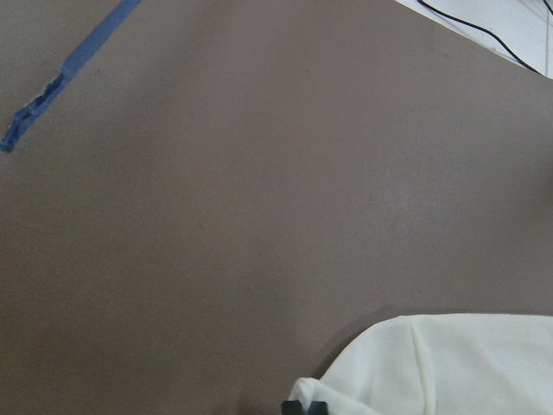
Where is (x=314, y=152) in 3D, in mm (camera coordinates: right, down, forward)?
(23, -35, 245)

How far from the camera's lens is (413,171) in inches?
10.21

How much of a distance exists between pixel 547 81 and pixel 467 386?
0.27 meters

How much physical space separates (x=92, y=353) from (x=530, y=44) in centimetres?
64.0

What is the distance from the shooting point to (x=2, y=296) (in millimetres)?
170

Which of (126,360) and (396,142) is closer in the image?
(126,360)

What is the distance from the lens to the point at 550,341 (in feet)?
0.77

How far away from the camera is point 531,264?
0.25 metres

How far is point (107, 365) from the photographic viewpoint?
0.556ft

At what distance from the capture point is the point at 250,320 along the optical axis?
7.61 inches

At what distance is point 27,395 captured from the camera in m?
0.16

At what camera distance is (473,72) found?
318 mm

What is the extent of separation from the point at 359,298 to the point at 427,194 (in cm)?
8.7

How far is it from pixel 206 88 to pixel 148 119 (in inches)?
1.66

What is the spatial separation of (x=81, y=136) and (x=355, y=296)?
0.17 meters

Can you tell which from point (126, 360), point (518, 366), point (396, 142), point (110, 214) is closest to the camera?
point (126, 360)

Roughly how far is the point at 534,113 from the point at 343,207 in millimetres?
199

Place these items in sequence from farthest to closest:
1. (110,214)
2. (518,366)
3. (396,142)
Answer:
(396,142)
(518,366)
(110,214)

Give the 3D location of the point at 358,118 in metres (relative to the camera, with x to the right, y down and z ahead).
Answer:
(0.054, -0.061, 0.265)

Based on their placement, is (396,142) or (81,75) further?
(396,142)

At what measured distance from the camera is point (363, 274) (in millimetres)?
220

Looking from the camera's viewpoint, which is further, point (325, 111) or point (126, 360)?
point (325, 111)

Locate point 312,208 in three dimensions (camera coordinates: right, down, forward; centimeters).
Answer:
(2.0, -0.1, 22.8)
